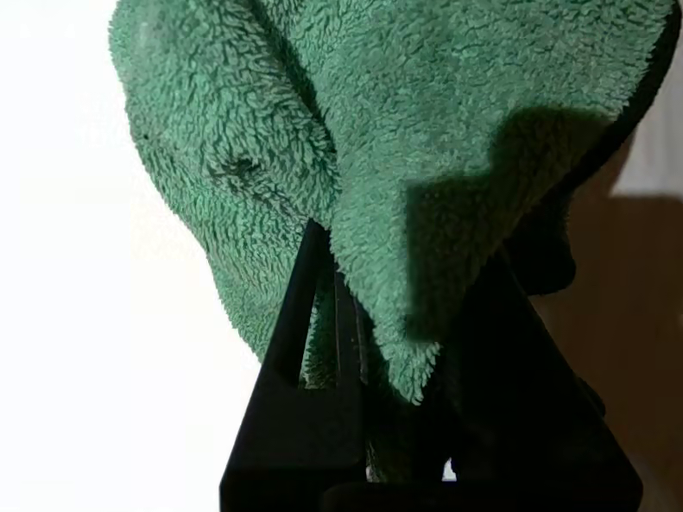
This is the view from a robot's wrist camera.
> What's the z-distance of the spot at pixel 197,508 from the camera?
27.8 centimeters or so.
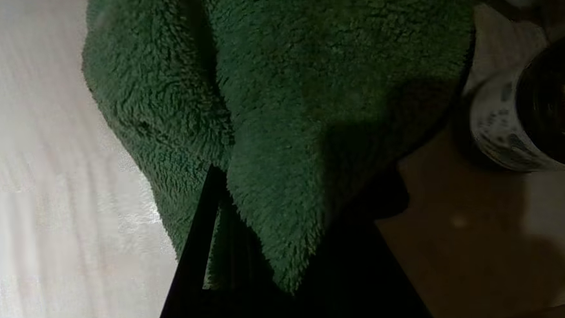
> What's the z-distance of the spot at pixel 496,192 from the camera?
30.1 centimeters or so.
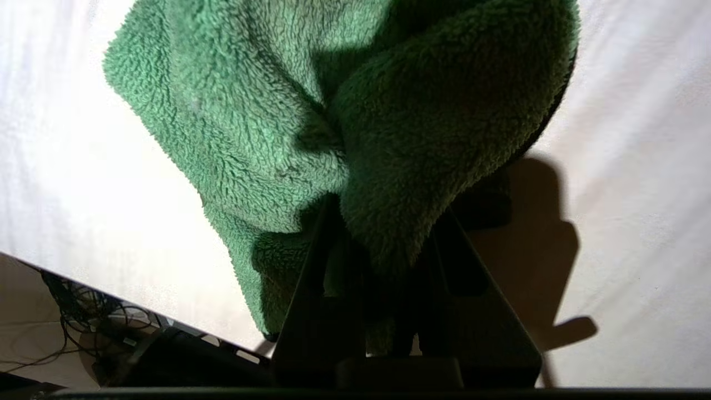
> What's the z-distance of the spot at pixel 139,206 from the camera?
16.2 centimeters or so.
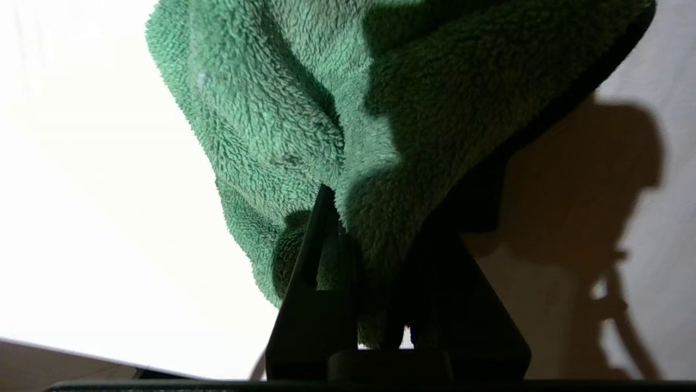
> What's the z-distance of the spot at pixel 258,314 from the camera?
19.0 centimeters or so.
